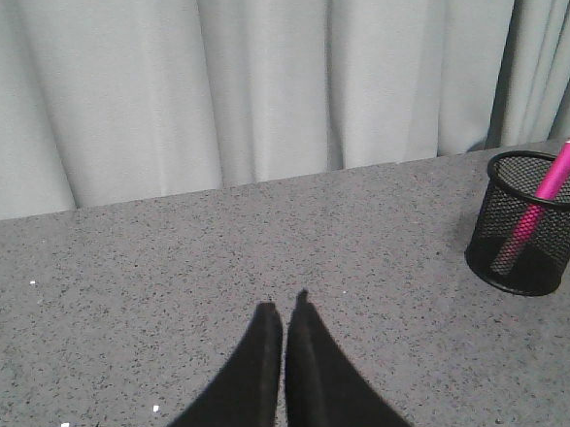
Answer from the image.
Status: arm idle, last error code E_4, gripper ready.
(1) Which is the more faraway one, pixel (312, 342) or the bin near (527, 225)?
Solution: bin near (527, 225)
(2) Estimate how far from the lens the pen near (548, 185) is. I need it in millimetres. Roughly is fine. Number only.
Solution: 398
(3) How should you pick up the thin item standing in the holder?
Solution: Grip its upper end and lift gently.
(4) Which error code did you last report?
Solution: E_4
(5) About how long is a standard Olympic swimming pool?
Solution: An Olympic swimming pool is 50 metres long.
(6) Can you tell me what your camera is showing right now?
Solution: I see a speckled grey surface with a black mesh cup holding something bright pink on the right, a pale curtain-like backdrop behind, and dark gripper fingers at the bottom.
(7) Can you tell if pixel (465, 47) is closer to the camera than pixel (303, 260)? Reply YES or NO.
Solution: NO
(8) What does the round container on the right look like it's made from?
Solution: It looks like it's made of black metal mesh.
(9) Distance of pixel (303, 260) relative to the pen near (548, 185) in millimetres? Roughly is fine. Number only.
Solution: 217
